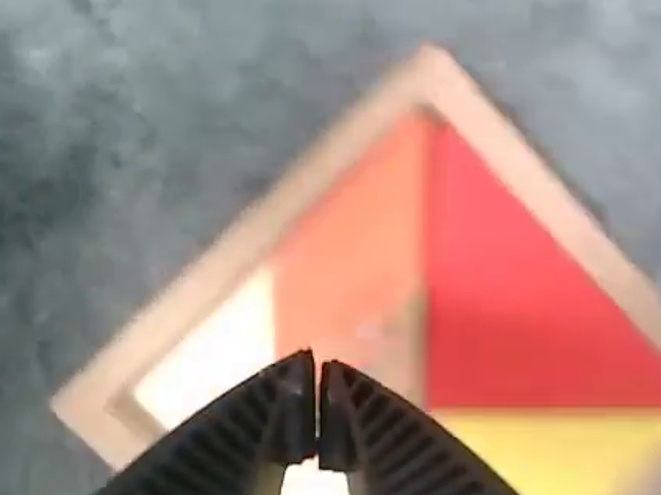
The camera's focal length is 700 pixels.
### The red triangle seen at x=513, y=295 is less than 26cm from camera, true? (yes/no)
Yes

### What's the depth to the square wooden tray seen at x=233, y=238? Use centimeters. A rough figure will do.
Close to 17cm.

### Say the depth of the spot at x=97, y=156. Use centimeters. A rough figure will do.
That's 17cm.

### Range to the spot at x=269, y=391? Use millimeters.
Its depth is about 118mm.

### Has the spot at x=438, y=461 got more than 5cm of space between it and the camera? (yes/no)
Yes

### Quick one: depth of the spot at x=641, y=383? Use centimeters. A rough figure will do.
16cm or so.

